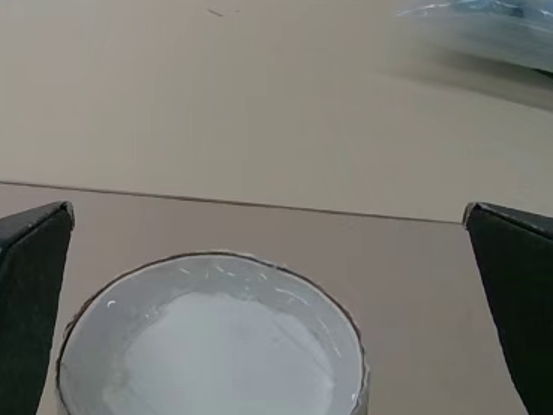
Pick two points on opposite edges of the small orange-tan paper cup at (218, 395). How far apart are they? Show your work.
Actual size ≈ 4.9 cm
Edge pixels: (58, 390), (367, 400)
Size in pixels = sqrt((367 - 58)^2 + (400 - 390)^2) = 309 px
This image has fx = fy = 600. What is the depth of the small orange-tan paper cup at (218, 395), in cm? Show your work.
Depth = focal length * actual size / size in pixels = 600 * 4.9 / 309 = 9.5 cm
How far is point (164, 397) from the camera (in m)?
0.089
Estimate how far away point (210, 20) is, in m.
0.503
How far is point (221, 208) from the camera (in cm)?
27.9
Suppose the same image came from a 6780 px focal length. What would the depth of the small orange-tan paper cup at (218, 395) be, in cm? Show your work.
Depth = focal length * actual size / size in pixels = 6780 * 4.9 / 309 = 107.5 cm
